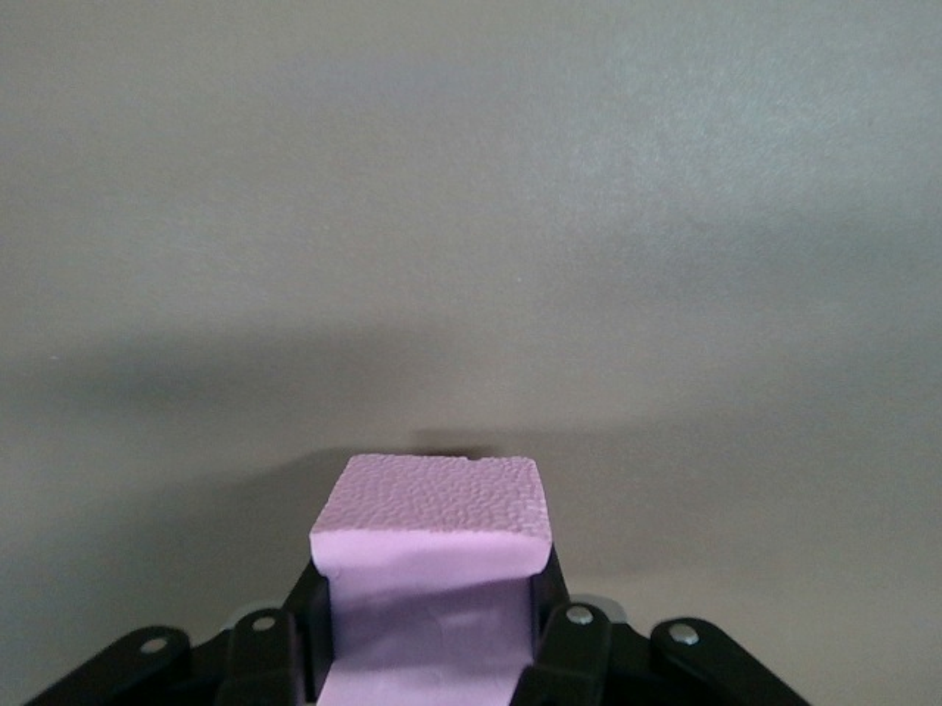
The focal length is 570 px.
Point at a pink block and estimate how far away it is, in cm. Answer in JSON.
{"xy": [430, 544], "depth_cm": 13.5}
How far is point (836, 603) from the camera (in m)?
0.240
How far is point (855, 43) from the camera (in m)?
0.200
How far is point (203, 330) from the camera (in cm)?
21.3
